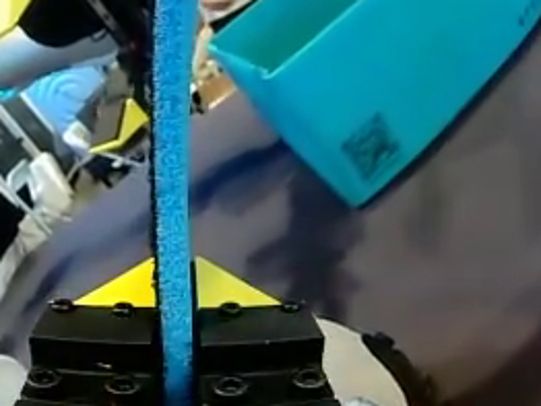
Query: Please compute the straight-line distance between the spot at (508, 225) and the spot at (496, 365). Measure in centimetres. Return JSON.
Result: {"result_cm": 9.6}
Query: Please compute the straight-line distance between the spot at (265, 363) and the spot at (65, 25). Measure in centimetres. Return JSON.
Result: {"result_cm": 29.1}
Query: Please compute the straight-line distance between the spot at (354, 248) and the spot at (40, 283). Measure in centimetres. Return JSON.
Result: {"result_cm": 62.5}
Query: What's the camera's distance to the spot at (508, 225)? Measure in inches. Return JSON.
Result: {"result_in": 10.1}
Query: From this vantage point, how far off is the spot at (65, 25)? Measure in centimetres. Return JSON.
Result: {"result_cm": 27.4}
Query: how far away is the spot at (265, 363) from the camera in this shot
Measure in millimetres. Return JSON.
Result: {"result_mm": 83}
